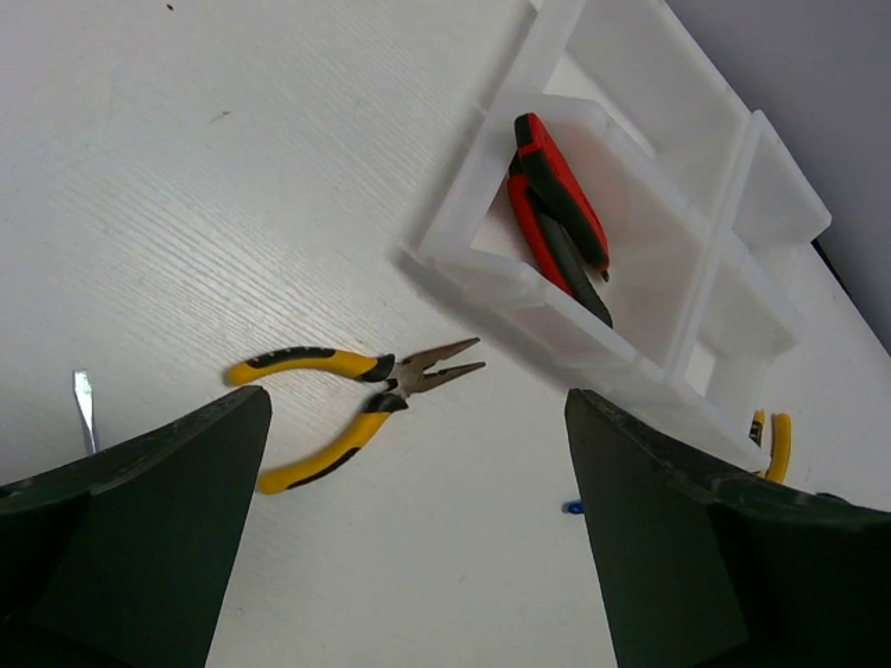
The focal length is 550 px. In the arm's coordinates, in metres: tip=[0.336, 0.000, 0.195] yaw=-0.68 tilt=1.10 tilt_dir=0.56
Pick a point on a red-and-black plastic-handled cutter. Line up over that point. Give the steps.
Red-and-black plastic-handled cutter: at (552, 180)
Going straight down, the gripper lands at: (250, 400)
Offset right in the image ~ 0.157 m
Offset up in the image ~ 0.136 m
Image right, in the arm's axes = (cos(yaw), sin(yaw)) = (cos(-0.68), sin(-0.68)) = (0.778, -0.629)
Image up, in the arm's axes = (-sin(yaw), cos(yaw)) = (0.629, 0.778)
Move = offset right * image right + offset up * image up = 0.157 * (0.778, -0.629) + 0.136 * (0.629, 0.778) = (0.208, 0.007) m
Target = tip + move = (0.336, 0.000) + (0.208, 0.007) = (0.544, 0.007) m
Distance to move = sqrt(0.208**2 + 0.007**2) = 0.208 m
Lined up before moving (within 0.02 m)? 0.208 >= 0.02, so no
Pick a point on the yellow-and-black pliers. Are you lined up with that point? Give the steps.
Yellow-and-black pliers: at (407, 376)
Going straight down, the gripper lands at: (250, 400)
Offset right in the image ~ 0.092 m
Offset up in the image ~ 0.015 m
Image right, in the arm's axes = (cos(yaw), sin(yaw)) = (cos(-0.68), sin(-0.68)) = (0.778, -0.629)
Image up, in the arm's axes = (-sin(yaw), cos(yaw)) = (0.629, 0.778)
Move = offset right * image right + offset up * image up = 0.092 * (0.778, -0.629) + 0.015 * (0.629, 0.778) = (0.081, -0.046) m
Target = tip + move = (0.336, 0.000) + (0.081, -0.046) = (0.417, -0.046) m
Distance to move = sqrt(0.081**2 + (-0.046)**2) = 0.093 m
Lined up (within 0.02 m)? 0.093 >= 0.02, so no
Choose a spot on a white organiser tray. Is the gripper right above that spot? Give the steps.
White organiser tray: at (706, 208)
Going straight down, the gripper lands at: (250, 400)
Offset right in the image ~ 0.298 m
Offset up in the image ~ 0.142 m
Image right, in the arm's axes = (cos(yaw), sin(yaw)) = (cos(-0.68), sin(-0.68)) = (0.778, -0.629)
Image up, in the arm's axes = (-sin(yaw), cos(yaw)) = (0.629, 0.778)
Move = offset right * image right + offset up * image up = 0.298 * (0.778, -0.629) + 0.142 * (0.629, 0.778) = (0.321, -0.077) m
Target = tip + move = (0.336, 0.000) + (0.321, -0.077) = (0.657, -0.077) m
Distance to move = sqrt(0.321**2 + (-0.077)**2) = 0.330 m
Lined up (within 0.02 m)? 0.330 >= 0.02, so no
